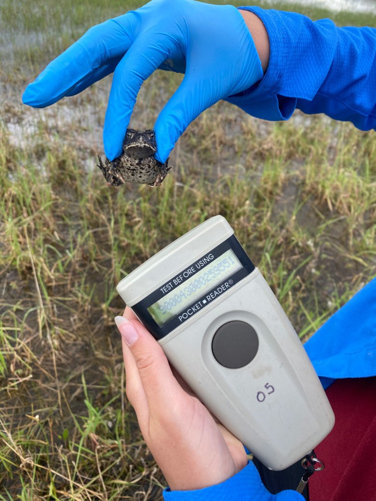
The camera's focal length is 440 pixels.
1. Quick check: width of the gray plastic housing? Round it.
8 cm or so.
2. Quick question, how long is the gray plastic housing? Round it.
16 cm.
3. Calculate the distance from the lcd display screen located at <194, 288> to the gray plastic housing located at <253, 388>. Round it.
roughly 8 cm
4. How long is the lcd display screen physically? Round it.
I'd guess 7 cm.
